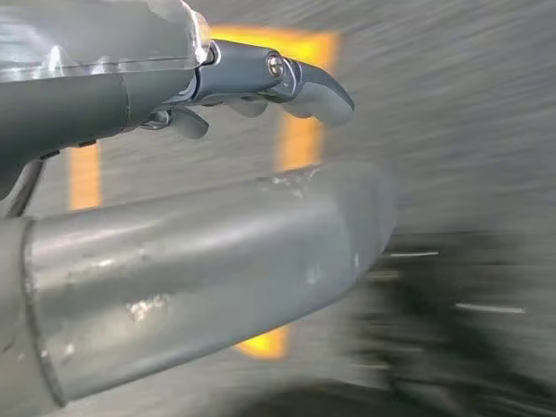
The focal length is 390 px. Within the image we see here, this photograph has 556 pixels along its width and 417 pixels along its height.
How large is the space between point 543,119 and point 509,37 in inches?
4.68

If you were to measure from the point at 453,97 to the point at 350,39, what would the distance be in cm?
17.3

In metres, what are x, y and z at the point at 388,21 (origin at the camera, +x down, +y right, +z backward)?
(-0.273, 0.160, -0.579)

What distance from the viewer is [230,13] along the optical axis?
649 mm

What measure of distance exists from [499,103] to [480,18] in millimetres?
117

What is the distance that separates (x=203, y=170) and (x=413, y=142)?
0.377 meters

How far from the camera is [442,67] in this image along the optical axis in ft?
1.874

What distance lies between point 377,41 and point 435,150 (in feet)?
0.603

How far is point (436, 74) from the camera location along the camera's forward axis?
57.6cm

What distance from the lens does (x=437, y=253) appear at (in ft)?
2.092

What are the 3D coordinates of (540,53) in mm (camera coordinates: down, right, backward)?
(-201, 338, -528)

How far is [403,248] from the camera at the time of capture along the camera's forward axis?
0.639 m

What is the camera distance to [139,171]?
2.612 ft

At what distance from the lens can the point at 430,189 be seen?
0.620 m

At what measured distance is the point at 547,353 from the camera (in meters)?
0.607

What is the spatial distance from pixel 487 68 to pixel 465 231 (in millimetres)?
236

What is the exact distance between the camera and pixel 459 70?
0.565 metres

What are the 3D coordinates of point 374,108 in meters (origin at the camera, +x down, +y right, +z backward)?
(-0.155, 0.147, -0.616)
